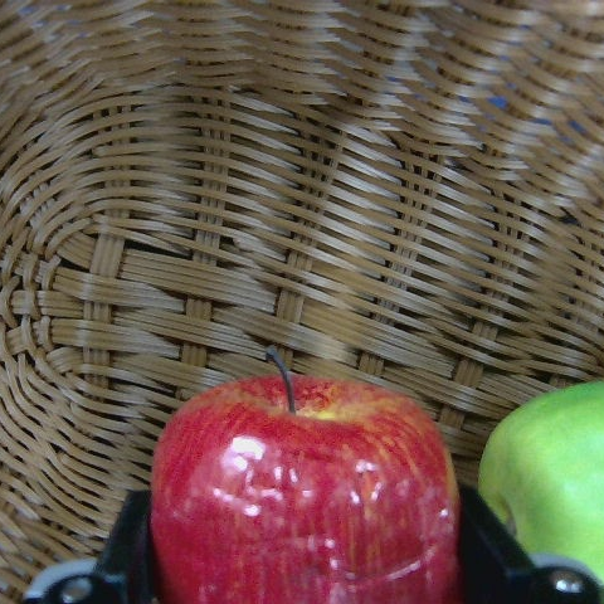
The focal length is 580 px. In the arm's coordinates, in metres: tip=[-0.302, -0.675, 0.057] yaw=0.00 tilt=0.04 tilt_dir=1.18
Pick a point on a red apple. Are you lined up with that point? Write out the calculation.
Red apple: pixel (305, 497)
Going straight down, the gripper lands at: (301, 516)
Offset right in the image ≈ -0.003 m
Offset up in the image ≈ 0.023 m
Image right, in the arm's axes = (cos(yaw), sin(yaw)) = (cos(0.00), sin(0.00)) = (1.000, 0.000)
Image up, in the arm's axes = (-sin(yaw), cos(yaw)) = (0.000, 1.000)
Move = offset right · image right + offset up · image up = -0.003 · (1.000, 0.000) + 0.023 · (0.000, 1.000) = (-0.003, 0.023) m
Goal = tip + move = (-0.302, -0.675) + (-0.003, 0.023) = (-0.305, -0.652) m
Distance to move = √((-0.003)² + 0.023²) = 0.023 m
Lined up (within 0.02 m)? 0.023 ≥ 0.02, so no
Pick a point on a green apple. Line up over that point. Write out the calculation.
Green apple: pixel (574, 478)
Going straight down, the gripper lands at: (301, 516)
Offset right in the image ≈ 0.070 m
Offset up in the image ≈ 0.013 m
Image right, in the arm's axes = (cos(yaw), sin(yaw)) = (cos(0.00), sin(0.00)) = (1.000, 0.000)
Image up, in the arm's axes = (-sin(yaw), cos(yaw)) = (0.000, 1.000)
Move = offset right · image right + offset up · image up = 0.070 · (1.000, 0.000) + 0.013 · (0.000, 1.000) = (0.070, 0.013) m
Goal = tip + move = (-0.302, -0.675) + (0.070, 0.013) = (-0.232, -0.662) m
Distance to move = √(0.070² + 0.013²) = 0.071 m
Lined up before moving (within 0.02 m)? 0.071 ≥ 0.02, so no
